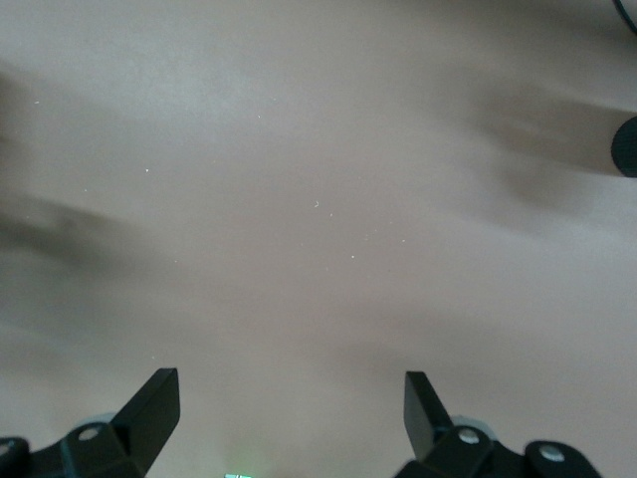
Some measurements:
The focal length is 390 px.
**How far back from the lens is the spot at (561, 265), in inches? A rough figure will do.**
About 24 in.

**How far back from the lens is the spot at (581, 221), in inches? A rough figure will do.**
About 24 in.

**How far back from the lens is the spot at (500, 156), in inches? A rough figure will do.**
About 23 in.

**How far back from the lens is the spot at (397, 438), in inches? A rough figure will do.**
About 26 in.

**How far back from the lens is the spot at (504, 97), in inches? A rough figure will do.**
About 23 in.

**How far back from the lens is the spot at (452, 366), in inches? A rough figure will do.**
About 25 in.

